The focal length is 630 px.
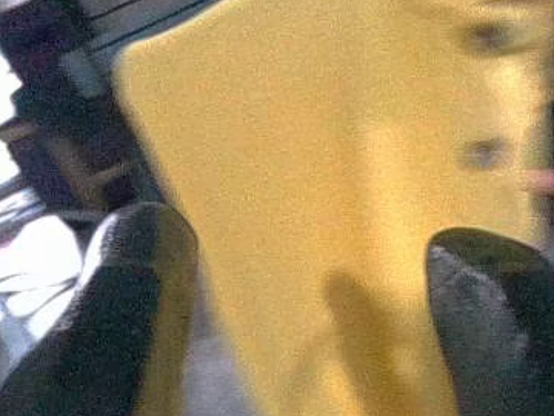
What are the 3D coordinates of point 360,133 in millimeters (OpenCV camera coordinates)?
(33, -29, 244)

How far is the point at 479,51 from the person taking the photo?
0.21 m

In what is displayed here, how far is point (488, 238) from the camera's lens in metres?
0.09

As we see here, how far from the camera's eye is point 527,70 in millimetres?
204

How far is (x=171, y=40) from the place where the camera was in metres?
0.28

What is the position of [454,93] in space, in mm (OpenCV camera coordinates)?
(62, -40, 218)

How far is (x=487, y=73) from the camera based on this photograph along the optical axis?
0.21 m

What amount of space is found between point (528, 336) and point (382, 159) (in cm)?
17.8

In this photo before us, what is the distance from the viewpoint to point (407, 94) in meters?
0.23

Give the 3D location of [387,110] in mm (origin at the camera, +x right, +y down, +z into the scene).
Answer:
(41, -37, 235)

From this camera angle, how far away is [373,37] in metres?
0.23

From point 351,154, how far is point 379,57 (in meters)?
0.04

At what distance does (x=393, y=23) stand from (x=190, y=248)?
15.7 cm

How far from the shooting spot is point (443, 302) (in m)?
0.09

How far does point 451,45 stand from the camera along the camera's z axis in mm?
211
